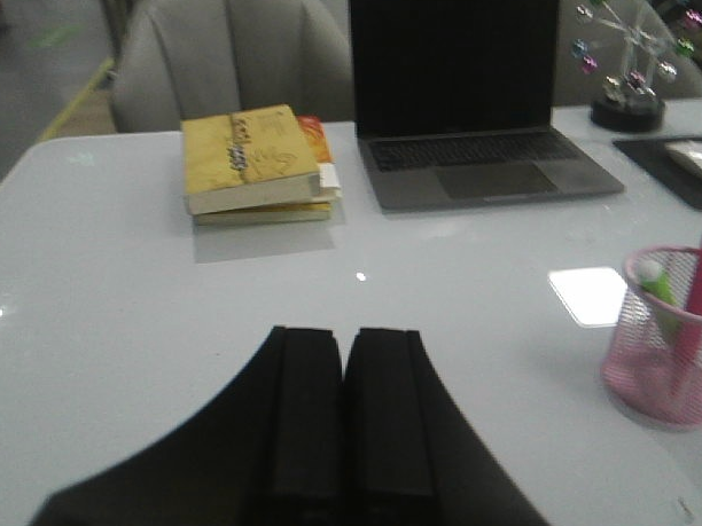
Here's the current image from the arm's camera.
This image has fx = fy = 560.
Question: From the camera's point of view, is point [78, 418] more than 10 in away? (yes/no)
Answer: yes

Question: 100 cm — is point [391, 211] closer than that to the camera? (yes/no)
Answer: yes

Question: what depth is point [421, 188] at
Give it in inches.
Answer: The depth of point [421, 188] is 27.2 in.

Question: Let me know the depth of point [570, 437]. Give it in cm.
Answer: Seen from the camera, point [570, 437] lies at a depth of 39.6 cm.

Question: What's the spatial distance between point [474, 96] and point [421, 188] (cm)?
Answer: The Euclidean distance from point [474, 96] to point [421, 188] measures 22.2 cm.

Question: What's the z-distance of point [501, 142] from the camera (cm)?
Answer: From where the picture was taken, point [501, 142] is about 80.3 cm away.

